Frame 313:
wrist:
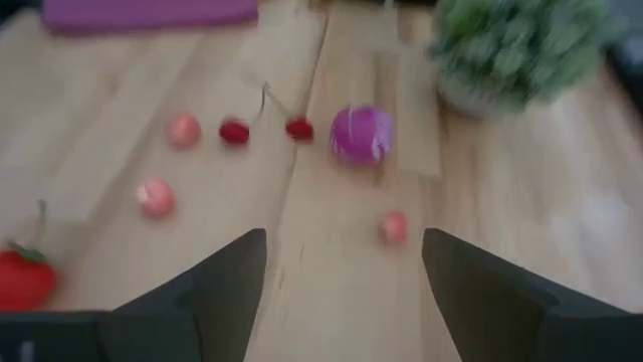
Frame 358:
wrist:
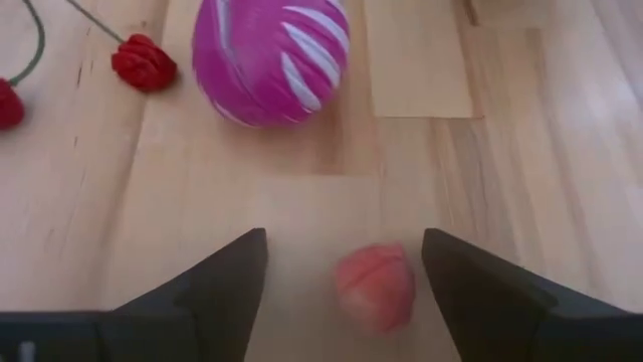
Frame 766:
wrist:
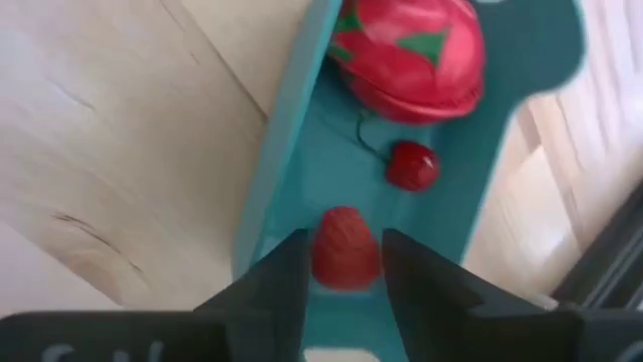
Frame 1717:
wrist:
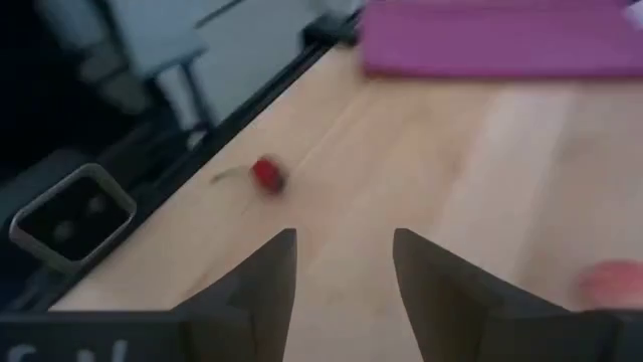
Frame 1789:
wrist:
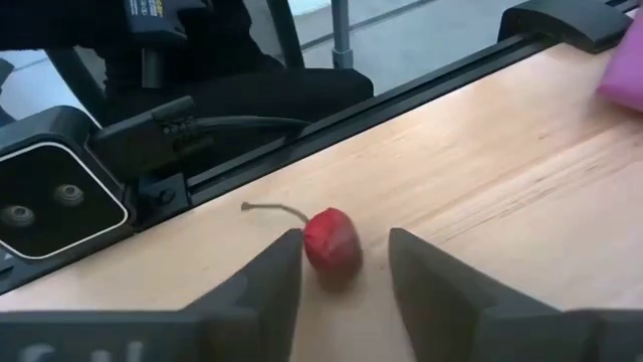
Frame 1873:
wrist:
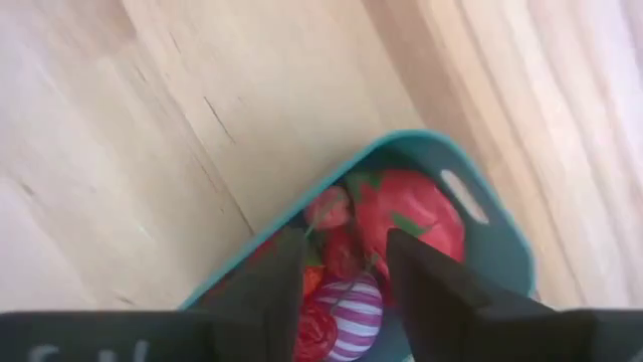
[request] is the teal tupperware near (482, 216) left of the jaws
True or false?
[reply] false
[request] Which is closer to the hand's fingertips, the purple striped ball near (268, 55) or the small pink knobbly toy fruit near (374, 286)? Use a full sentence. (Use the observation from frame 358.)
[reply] Given the purple striped ball near (268, 55) and the small pink knobbly toy fruit near (374, 286), the closer one to the gripper is the small pink knobbly toy fruit.
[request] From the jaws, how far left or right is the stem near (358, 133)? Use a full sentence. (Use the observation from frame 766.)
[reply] Laterally, the stem near (358, 133) lies away from the gripper tips by 0.7 centimeters to the right.
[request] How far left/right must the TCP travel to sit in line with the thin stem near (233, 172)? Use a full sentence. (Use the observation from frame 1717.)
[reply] The left/right gap between the gripper fingers and the thin stem near (233, 172) measures 6.9 centimeters to the left.
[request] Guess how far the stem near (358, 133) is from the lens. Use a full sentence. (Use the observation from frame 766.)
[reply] From where the picture was taken, the stem near (358, 133) is about 14.9 centimeters away.
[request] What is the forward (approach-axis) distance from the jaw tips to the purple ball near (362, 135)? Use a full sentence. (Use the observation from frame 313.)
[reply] The along-axis distance from the fingertips to the purple ball near (362, 135) works out to 17.2 centimeters.
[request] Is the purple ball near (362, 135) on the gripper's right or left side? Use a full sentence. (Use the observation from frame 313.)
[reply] With respect to the fingers, the purple ball near (362, 135) is located on the right.
